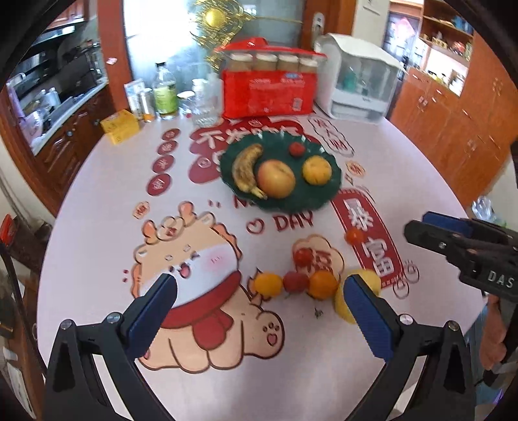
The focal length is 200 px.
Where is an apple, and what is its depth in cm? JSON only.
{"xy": [276, 178], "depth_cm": 30.1}
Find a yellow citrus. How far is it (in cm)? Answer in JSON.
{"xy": [317, 170], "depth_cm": 33.3}
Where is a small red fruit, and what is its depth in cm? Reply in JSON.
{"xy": [296, 148], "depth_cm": 39.7}
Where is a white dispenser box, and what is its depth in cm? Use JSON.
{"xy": [359, 84], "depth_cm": 46.2}
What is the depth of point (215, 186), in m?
0.36
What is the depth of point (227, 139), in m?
0.46
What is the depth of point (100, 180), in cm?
36.9
